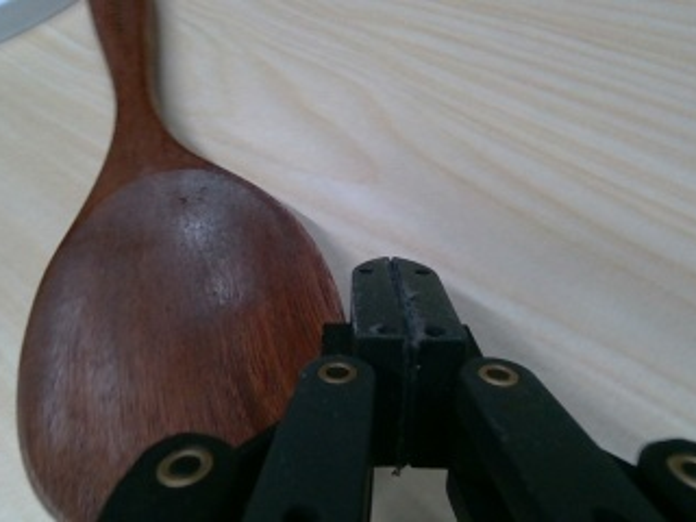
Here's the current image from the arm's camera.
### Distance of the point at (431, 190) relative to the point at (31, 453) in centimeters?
about 10.9 cm

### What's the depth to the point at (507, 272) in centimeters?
about 11.9 cm

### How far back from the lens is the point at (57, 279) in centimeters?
about 10.3 cm

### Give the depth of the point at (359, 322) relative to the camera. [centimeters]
about 7.8 cm

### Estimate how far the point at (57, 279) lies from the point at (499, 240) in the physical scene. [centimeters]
about 10.6 cm

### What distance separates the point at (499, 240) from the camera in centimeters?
about 12.4 cm

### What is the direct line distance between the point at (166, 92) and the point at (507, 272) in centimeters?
about 12.8 cm

